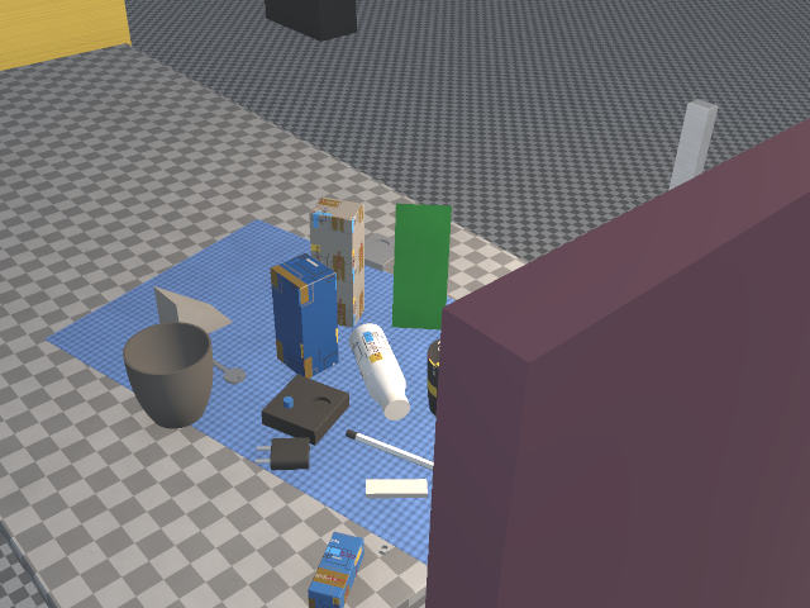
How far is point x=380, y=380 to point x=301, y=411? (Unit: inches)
3.7
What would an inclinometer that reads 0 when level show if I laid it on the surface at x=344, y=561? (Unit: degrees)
1
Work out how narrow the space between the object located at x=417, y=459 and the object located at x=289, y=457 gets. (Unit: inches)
1.6
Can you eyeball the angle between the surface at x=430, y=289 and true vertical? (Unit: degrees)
14
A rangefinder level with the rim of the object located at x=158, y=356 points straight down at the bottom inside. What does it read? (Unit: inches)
3.5
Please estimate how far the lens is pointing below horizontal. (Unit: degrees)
35
